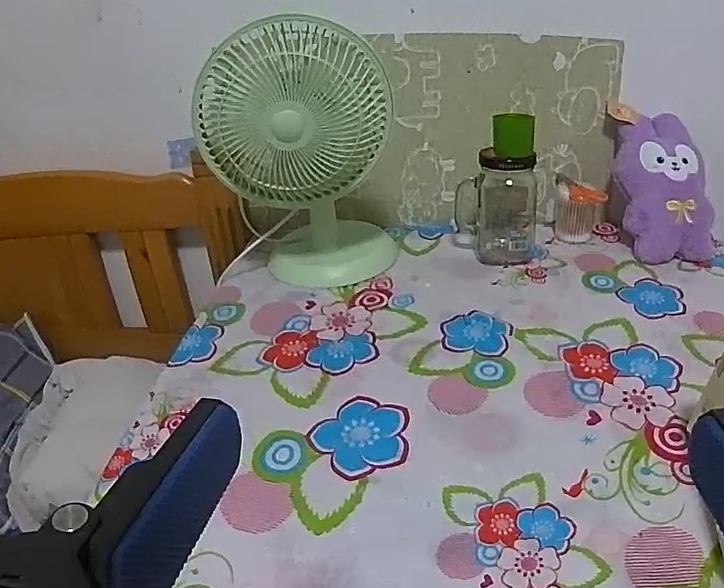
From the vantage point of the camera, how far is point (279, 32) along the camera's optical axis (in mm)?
484

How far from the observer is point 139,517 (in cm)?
8.0

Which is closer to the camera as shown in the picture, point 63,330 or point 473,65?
point 473,65

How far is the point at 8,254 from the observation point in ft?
2.870

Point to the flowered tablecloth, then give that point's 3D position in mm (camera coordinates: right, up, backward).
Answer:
(420, 381), at (51, -80, -487)

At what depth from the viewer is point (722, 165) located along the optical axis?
694mm

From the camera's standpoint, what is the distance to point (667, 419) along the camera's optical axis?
0.395 metres

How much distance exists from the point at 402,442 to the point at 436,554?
111mm

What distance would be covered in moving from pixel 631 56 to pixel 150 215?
758mm

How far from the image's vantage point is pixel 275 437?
0.441m

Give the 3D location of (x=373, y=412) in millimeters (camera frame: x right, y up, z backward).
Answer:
(8, -102, -458)

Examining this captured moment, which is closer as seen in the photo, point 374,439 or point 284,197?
point 374,439

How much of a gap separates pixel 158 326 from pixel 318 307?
43.9 cm

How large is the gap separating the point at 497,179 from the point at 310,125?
0.785 feet

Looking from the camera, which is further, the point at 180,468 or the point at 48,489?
the point at 48,489

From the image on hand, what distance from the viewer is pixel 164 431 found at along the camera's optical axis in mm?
452

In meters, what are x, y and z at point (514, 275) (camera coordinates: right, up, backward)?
(0.184, 0.021, -0.640)

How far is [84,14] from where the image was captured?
689 millimetres
